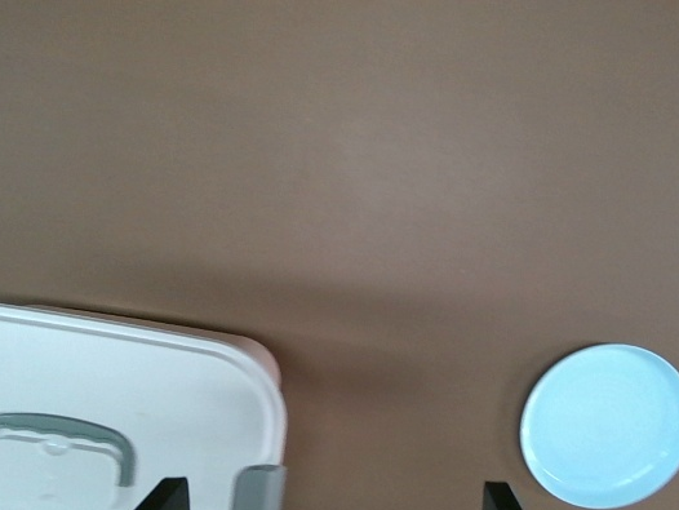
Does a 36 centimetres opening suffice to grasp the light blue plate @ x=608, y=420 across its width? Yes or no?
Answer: Yes.
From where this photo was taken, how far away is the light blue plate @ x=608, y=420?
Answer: Estimated at 54.2 centimetres.
